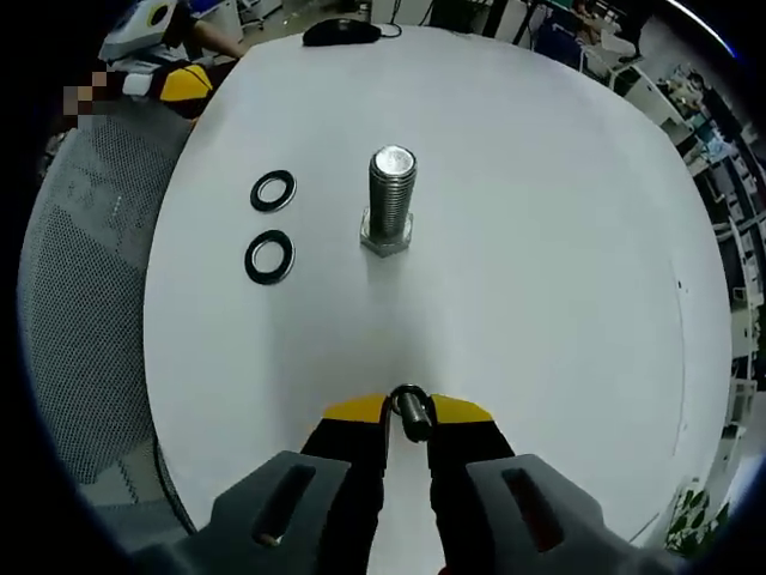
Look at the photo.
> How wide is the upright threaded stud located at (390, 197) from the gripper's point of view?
1.8 cm
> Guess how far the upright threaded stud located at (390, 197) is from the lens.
10.2 cm
